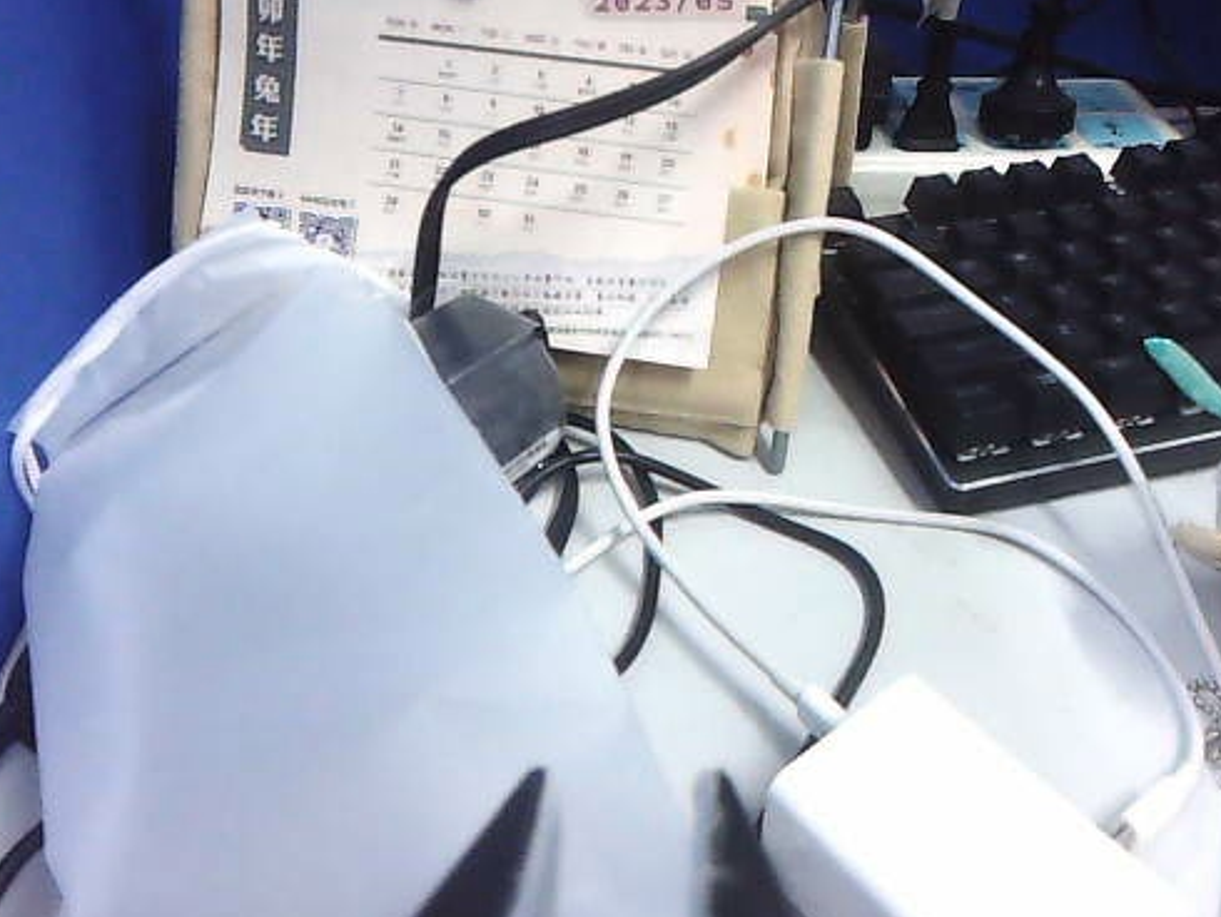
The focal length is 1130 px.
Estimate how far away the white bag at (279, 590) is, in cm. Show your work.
Physical size ~ 10.6 cm
Endpoints: (29, 609), (558, 570)
Size in the image = sqrt((558 - 29)**2 + (609 - 570)**2) = 530 px
Distance from the camera = focal length * physical size / size in the image = 1130 * 10.6 / 530 = 22.6 cm
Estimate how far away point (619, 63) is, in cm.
31.8
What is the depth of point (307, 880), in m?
0.177
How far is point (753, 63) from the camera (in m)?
0.316
